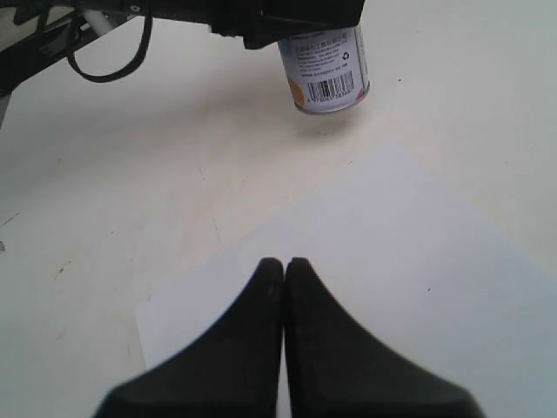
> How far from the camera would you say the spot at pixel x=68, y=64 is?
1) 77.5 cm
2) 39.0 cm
1
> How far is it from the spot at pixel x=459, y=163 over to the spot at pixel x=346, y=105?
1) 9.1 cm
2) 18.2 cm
1
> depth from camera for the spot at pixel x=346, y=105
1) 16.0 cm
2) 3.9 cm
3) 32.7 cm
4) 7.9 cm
3
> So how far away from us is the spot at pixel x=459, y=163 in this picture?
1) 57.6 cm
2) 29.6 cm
2
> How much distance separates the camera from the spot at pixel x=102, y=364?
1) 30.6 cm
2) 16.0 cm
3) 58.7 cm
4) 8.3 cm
1
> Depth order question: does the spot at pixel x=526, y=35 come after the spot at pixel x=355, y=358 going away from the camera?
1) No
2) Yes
2
